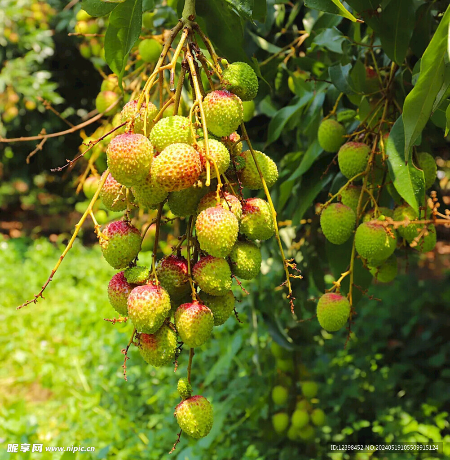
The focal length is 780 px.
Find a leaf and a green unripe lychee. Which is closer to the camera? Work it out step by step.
Leaf: at (403, 171), depth ≈ 58.4 cm
Green unripe lychee: at (148, 307), depth ≈ 49.0 cm
Comparison: 49.0 < 58.4
Closer to the camera: green unripe lychee
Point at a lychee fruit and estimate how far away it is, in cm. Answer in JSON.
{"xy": [130, 158], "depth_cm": 47.6}
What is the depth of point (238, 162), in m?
0.54
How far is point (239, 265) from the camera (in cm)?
52.3
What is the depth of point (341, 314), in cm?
64.4
